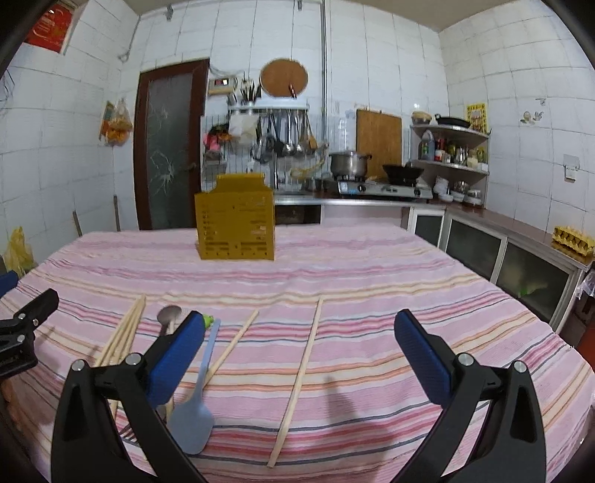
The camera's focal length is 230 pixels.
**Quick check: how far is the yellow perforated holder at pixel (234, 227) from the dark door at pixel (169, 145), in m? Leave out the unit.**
1.593

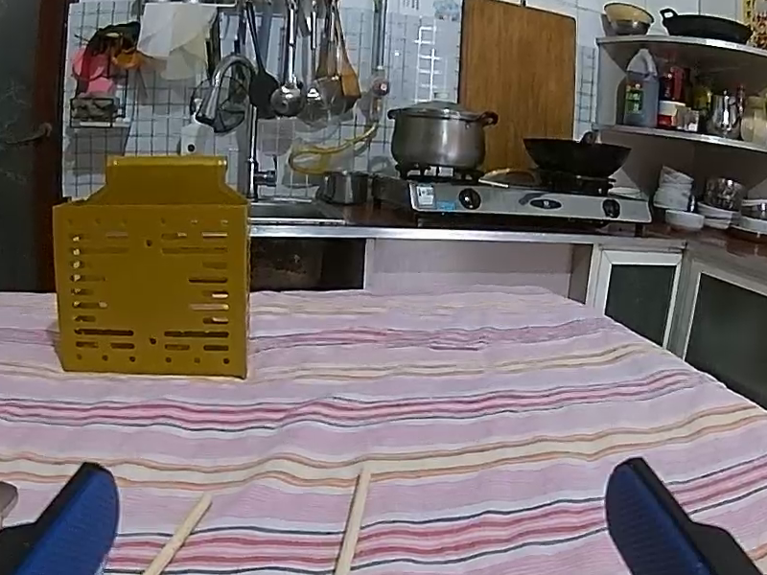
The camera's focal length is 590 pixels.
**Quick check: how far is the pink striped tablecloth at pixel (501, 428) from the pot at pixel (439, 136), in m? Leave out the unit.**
1.152

